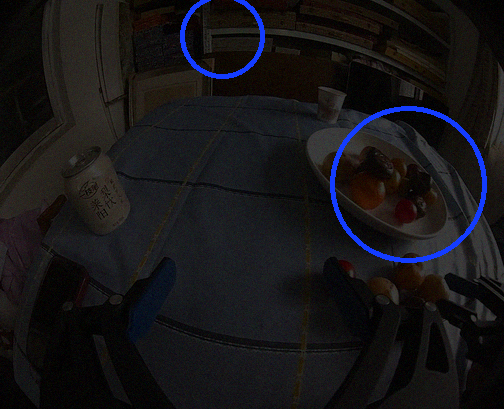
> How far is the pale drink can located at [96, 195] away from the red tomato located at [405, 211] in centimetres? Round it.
35 centimeters.
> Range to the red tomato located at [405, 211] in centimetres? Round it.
18 centimeters.
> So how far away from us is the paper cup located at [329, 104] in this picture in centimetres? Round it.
39 centimeters.
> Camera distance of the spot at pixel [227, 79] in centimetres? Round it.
106 centimeters.
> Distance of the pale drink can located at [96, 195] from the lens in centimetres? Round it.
15 centimeters.
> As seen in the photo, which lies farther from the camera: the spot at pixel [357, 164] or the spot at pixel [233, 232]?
The spot at pixel [357, 164].
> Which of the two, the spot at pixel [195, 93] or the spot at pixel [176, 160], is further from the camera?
The spot at pixel [195, 93].
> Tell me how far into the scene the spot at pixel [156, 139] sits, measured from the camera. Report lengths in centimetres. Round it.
33 centimeters.
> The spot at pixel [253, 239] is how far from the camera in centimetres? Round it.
19 centimeters.
